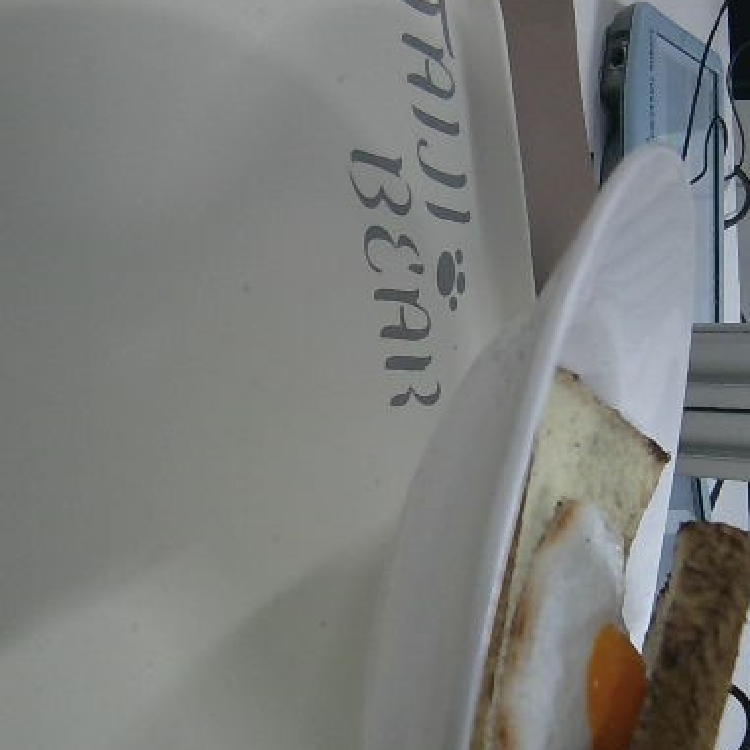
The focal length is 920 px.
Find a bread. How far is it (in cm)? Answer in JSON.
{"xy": [691, 731], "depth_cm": 13.9}
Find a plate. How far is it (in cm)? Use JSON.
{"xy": [504, 534], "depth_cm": 14.9}
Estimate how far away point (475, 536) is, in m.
0.154
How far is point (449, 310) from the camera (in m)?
0.304
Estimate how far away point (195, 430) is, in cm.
21.2
